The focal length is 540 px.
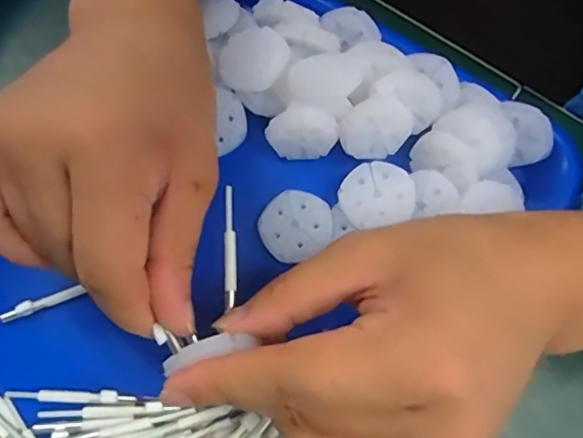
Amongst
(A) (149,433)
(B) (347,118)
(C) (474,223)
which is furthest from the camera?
(B) (347,118)

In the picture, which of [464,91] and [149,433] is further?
[464,91]

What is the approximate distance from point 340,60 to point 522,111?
3.85 inches

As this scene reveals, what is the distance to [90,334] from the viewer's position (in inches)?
10.97

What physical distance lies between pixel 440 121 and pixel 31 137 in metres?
0.21

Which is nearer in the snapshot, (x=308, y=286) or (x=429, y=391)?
(x=429, y=391)

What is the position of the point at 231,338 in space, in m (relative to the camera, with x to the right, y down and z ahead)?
(-0.022, 0.044, 0.202)

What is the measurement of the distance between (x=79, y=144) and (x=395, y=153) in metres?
0.18

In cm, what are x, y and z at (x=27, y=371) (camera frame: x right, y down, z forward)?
(-13.2, 7.6, 26.6)

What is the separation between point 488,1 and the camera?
0.36m

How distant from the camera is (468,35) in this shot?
1.232 feet

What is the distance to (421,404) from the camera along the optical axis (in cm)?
17.2

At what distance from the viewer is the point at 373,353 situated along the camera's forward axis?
0.17 metres

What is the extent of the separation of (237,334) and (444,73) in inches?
6.98

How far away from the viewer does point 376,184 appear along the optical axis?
0.949 ft

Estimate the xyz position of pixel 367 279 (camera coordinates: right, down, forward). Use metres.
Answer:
(0.027, 0.022, 0.203)

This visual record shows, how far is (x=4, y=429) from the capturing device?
257 mm

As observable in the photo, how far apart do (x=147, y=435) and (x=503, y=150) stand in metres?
0.22

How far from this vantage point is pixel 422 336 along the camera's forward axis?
0.17m

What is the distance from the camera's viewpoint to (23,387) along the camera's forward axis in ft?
0.87

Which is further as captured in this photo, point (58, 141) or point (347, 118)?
point (347, 118)

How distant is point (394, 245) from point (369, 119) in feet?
0.31

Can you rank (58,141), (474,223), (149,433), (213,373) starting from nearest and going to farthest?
(58,141) < (213,373) < (474,223) < (149,433)
